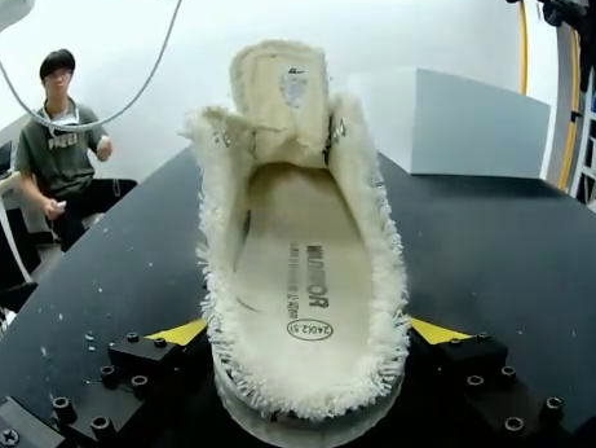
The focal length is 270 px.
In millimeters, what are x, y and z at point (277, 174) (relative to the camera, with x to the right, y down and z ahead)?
(-12, -28, 150)

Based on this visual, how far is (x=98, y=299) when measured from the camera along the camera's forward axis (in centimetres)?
14.2

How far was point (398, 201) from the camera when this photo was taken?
26.0 cm

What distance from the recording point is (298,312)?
10.5 centimetres

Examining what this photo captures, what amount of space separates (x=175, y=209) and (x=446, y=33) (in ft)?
5.621

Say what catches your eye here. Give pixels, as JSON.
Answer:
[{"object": "insole", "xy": [288, 264]}, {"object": "tongue", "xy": [281, 93]}]

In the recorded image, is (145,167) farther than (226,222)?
Yes

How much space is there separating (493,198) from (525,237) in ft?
0.300

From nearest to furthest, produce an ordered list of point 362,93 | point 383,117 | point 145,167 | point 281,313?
point 281,313 → point 383,117 → point 362,93 → point 145,167

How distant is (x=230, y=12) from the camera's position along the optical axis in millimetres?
1105

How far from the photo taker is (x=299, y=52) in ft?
0.382

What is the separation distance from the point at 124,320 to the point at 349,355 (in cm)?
12.7

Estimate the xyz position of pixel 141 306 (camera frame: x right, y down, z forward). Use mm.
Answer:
(-94, 49, 140)

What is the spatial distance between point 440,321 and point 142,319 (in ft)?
0.535

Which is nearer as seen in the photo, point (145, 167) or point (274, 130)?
point (274, 130)

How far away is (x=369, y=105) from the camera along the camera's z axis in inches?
18.53

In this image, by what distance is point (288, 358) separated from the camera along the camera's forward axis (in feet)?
0.276

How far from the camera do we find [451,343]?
0.239 feet
